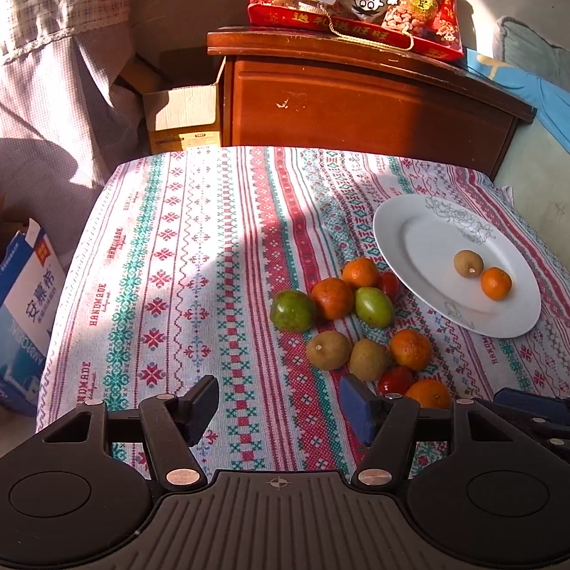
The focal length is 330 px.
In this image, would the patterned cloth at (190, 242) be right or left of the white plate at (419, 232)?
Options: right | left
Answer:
left
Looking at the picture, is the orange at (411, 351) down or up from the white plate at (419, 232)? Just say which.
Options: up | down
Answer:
down
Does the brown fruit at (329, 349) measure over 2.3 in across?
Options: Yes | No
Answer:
No
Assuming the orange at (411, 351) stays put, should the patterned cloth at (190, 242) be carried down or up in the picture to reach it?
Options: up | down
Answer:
down
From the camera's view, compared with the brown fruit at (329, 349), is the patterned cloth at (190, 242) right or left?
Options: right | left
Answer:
left
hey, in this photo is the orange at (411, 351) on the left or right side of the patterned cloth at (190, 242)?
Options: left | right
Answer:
right
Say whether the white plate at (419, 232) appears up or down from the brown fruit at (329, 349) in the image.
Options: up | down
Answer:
up
